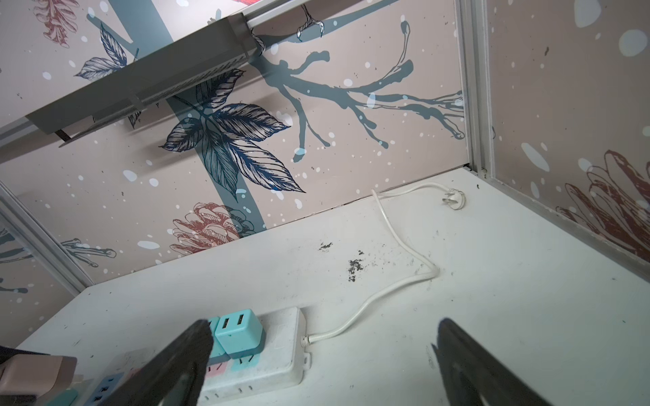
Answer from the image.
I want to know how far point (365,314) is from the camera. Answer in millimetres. The depth is 296 millimetres.
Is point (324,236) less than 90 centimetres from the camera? Yep.
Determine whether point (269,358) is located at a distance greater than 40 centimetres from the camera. Nope.
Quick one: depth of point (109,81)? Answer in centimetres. 36.4 centimetres.
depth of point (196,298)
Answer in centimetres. Roughly 45.5 centimetres from the viewpoint.
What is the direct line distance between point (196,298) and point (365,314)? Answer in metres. Roughly 0.348 metres.
